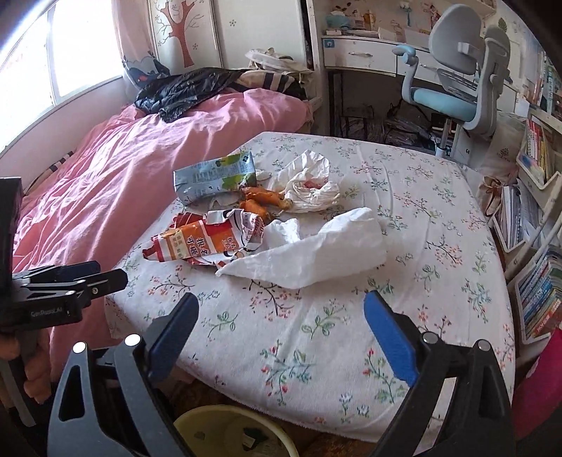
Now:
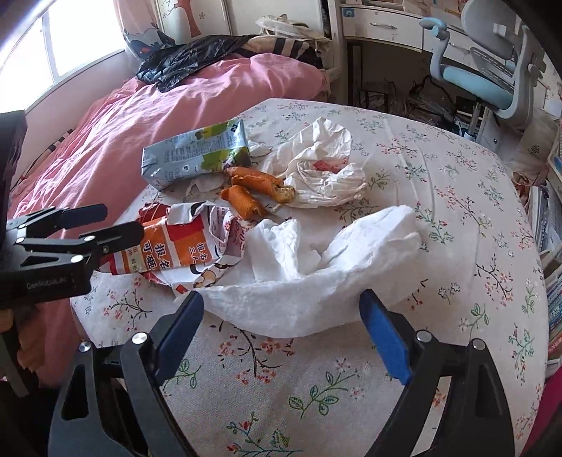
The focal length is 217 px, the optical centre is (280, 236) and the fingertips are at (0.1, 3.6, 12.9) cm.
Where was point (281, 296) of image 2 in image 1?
[292, 252]
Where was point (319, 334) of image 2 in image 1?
[316, 285]
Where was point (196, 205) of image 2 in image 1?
[226, 211]
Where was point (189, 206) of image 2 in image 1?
[222, 212]
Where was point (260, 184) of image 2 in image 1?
[269, 197]
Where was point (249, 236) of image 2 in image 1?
[266, 229]
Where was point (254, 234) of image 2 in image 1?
[269, 228]
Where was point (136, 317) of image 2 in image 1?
[180, 291]
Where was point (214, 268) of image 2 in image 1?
[243, 250]
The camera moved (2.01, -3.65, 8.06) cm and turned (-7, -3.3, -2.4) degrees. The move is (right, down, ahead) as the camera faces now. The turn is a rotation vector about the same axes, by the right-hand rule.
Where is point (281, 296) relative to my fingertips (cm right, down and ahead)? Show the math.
Same point in image 1: (292, 252)
Lens distortion: small
With the camera's turn undone = (292, 252) rotated by (7, 3.3, 2.4) degrees = (304, 226)
Shift in y = 226 - 296 = -70 px
Pixels from centre = 226 - 236 = -10 px
Depth = (focal length * move down - pixels from centre * move ahead) / shift = (217 * (-3.65) - (-10) * 8.06) / (-70) = (-792.05 - (-80.6)) / (-70) = -711.45 / (-70) = 10.2 cm
Right of the camera = (x - centre x) * depth / focal length = (281 - 280) * 10.2 / 217 = 0.0 cm
Down from the camera = (y - centre y) * depth / focal length = (296 - 236) * 10.2 / 217 = 2.8 cm
Offset = (right, down, depth) - fingertips = (0.0, 2.8, 10.2) - (0.1, 3.6, 12.9) = (-0.1, -0.8, -2.7) cm
Would the fingertips close on that exact spot? maybe
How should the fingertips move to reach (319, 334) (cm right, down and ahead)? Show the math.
Same point in image 1: (316, 285)
Lens distortion: too large to triangulate
Estimated depth ≈ 12.1 cm
Right of the camera ≈ 2.3 cm
Down from the camera ≈ 6.0 cm
Offset = (right, down, depth) - fingertips = (2.3, 6.0, 12.1) - (0.1, 3.6, 12.9) = (2.2, 2.4, -0.8) cm
Would the fingertips close on that exact spot? no
